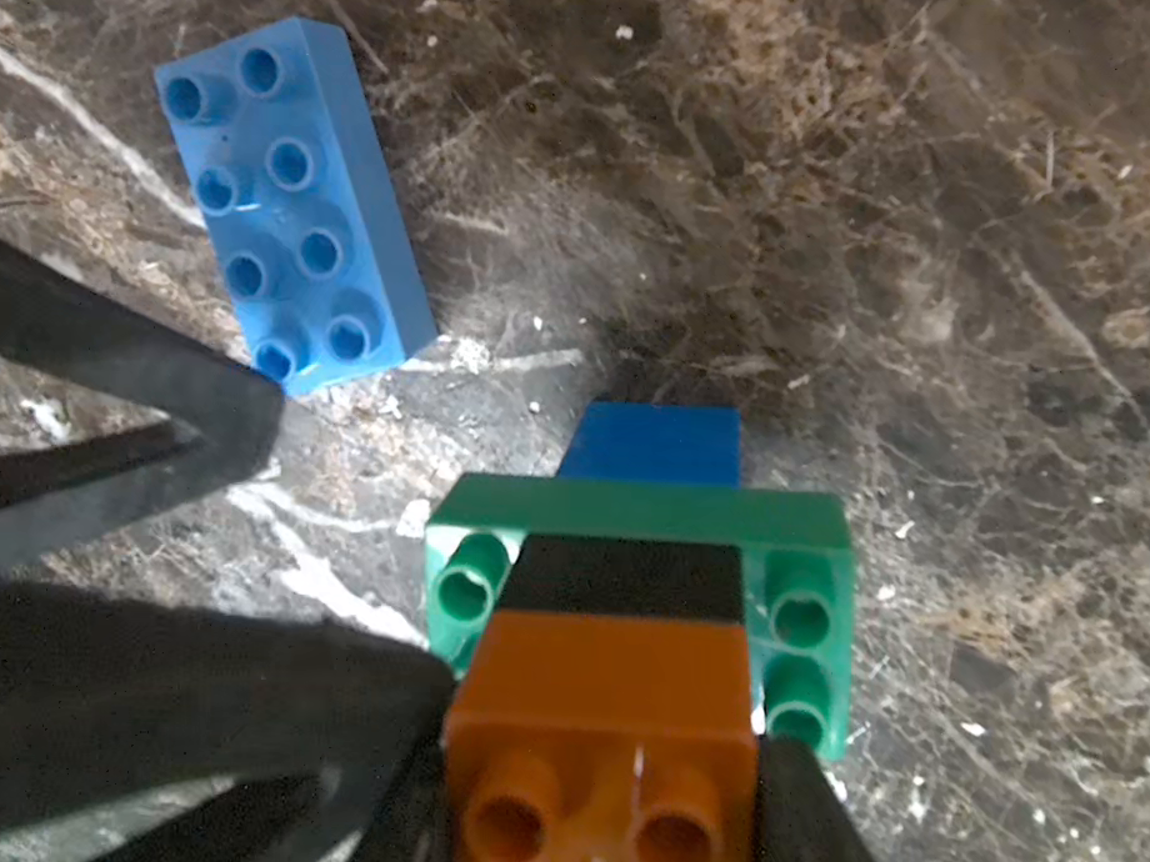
For a two-finger grasp, how wide is the blue brick seen at column 265, row 104 in cm? 3.6cm.
